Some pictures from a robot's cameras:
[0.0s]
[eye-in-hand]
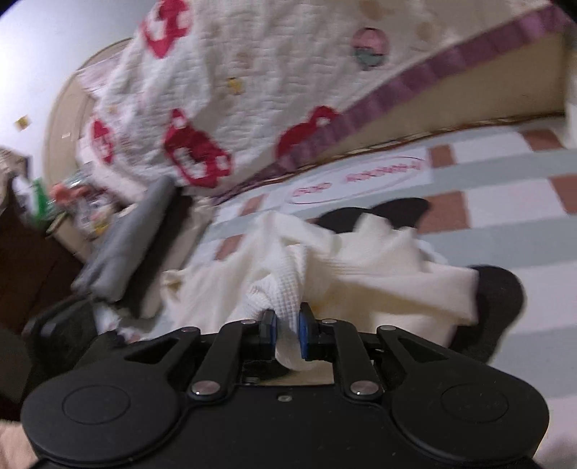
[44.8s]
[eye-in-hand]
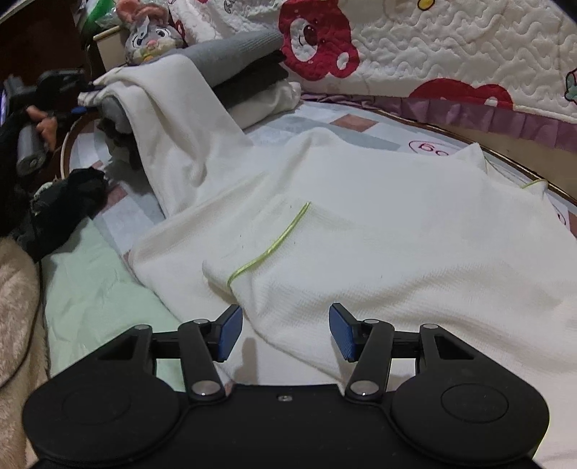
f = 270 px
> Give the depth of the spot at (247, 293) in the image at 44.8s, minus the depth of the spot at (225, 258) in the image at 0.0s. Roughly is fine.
-338 mm.
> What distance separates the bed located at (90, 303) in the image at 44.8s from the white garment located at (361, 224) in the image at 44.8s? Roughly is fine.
276 mm.
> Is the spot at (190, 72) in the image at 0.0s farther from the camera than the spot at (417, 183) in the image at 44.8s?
Yes.
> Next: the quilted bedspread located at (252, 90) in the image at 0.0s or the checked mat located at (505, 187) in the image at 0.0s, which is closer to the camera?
The checked mat.
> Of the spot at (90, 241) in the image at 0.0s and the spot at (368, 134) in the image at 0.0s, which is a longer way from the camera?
The spot at (90, 241) in the image at 0.0s.
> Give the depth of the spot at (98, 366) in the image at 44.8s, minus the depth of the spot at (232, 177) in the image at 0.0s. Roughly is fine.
-647 mm.
